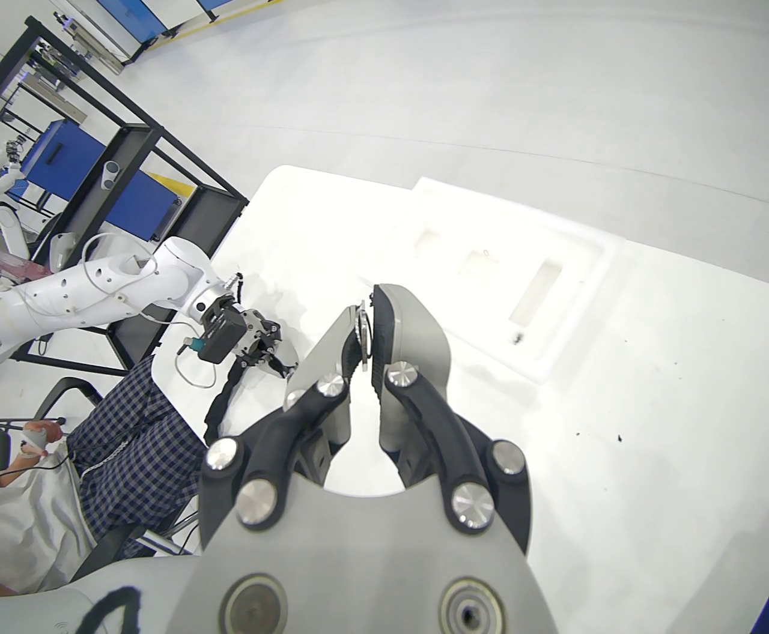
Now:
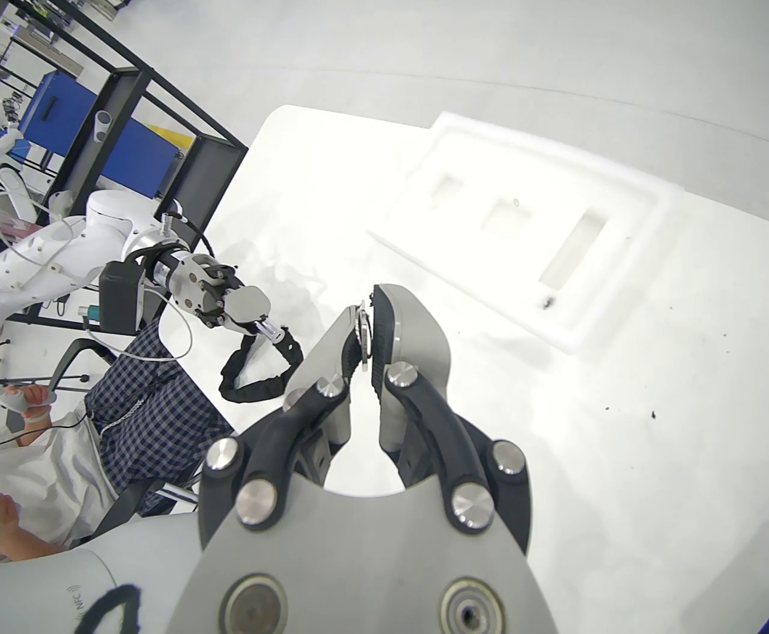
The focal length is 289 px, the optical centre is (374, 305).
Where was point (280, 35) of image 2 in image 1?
[279, 99]
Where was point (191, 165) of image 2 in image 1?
[191, 212]
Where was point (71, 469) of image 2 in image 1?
[49, 513]
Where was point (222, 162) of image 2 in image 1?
[221, 211]
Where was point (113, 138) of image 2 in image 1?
[121, 187]
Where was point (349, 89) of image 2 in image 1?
[341, 148]
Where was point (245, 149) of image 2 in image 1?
[244, 200]
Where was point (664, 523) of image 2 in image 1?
[639, 542]
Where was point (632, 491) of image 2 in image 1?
[606, 512]
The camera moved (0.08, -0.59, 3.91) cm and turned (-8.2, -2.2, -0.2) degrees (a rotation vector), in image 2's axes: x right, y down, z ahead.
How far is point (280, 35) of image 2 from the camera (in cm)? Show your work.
Same point in image 1: (279, 99)
Lens distortion: too large to triangulate
Depth by eye ≈ 174.1 cm
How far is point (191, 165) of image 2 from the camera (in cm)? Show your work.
Same point in image 1: (191, 212)
Lens distortion: small
With the camera's turn undone = (191, 212) rotated by (8.2, 2.2, 0.2) degrees = (197, 166)
Disparity in x = 197 − 191 = 6 px, too small to triangulate
Depth by eye ≈ 116.0 cm
